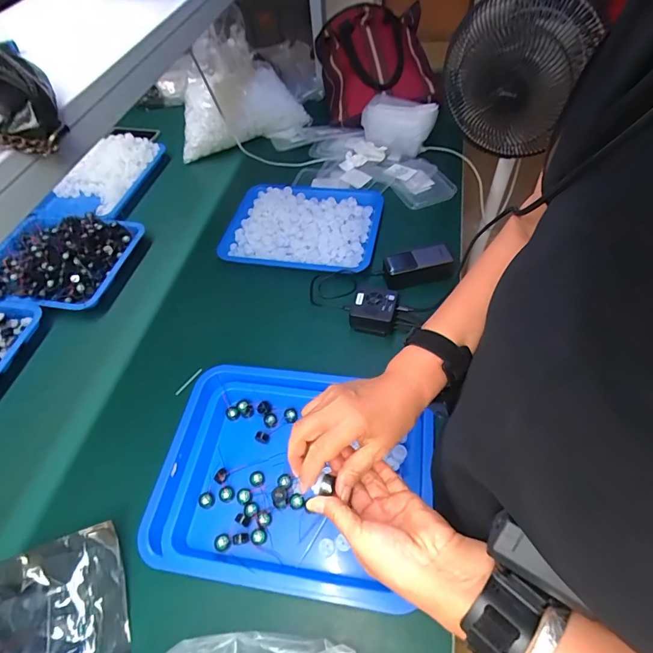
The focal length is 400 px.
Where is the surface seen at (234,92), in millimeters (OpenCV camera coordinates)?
(-218, -552, 945)

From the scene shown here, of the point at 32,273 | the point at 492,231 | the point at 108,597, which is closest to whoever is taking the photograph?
the point at 108,597

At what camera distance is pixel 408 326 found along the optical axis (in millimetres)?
742

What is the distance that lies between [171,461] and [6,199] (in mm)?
402

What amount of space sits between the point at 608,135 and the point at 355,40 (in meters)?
1.022

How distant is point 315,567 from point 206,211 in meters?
0.894

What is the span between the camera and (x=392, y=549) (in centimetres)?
30.3

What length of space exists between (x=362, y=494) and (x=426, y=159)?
889 millimetres

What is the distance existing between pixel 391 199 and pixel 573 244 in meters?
0.700

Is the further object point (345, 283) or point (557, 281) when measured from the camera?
point (345, 283)

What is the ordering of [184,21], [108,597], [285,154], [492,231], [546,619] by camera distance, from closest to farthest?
[546,619]
[108,597]
[184,21]
[285,154]
[492,231]

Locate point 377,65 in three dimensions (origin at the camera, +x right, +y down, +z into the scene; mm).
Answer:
(146, -740, 1135)

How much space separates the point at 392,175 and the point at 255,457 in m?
0.733

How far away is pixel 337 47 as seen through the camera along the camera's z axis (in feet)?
3.456

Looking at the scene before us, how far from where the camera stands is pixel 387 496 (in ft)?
1.236

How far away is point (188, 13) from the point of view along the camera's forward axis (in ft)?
1.883

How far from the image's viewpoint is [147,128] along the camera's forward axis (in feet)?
3.387

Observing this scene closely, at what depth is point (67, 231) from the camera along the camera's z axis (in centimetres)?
81.6

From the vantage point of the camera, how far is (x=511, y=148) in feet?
2.729

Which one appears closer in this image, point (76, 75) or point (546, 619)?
point (546, 619)

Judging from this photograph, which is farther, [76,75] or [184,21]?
[76,75]

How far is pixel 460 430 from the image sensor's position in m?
0.343

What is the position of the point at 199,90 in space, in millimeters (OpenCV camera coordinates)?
(-299, -555, 940)
